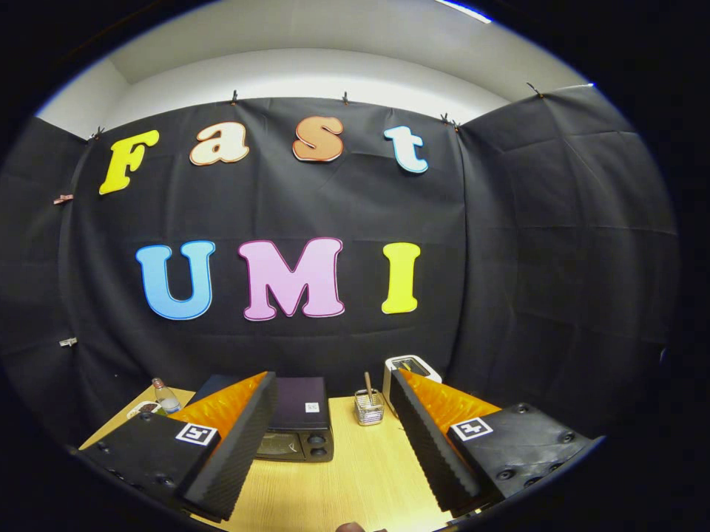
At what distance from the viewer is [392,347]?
0.890 meters

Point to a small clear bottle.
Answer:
(166, 396)

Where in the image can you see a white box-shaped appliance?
(407, 367)

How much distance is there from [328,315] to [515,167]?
3.231 feet

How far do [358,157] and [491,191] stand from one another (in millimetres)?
564

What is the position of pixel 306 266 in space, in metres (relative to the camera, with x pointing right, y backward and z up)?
(-0.161, -0.786, -0.001)

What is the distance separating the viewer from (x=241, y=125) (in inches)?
26.82

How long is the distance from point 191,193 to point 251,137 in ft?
1.074

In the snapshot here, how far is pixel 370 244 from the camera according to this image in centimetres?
84.2

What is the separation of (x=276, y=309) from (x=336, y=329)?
0.745ft

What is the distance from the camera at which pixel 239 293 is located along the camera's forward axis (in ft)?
2.390

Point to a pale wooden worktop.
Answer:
[365,479]

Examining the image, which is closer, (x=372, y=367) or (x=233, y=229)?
(x=233, y=229)

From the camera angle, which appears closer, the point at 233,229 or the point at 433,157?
the point at 233,229

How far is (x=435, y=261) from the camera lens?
916 millimetres

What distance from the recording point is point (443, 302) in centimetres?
93.8

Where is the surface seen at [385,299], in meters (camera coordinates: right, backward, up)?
(0.114, -0.868, -0.142)

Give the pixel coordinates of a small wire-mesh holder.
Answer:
(369, 407)

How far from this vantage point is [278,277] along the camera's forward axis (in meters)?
0.762

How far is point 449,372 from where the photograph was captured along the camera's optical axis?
3.225 feet

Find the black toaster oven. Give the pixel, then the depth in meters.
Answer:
[298,425], 0.359 meters
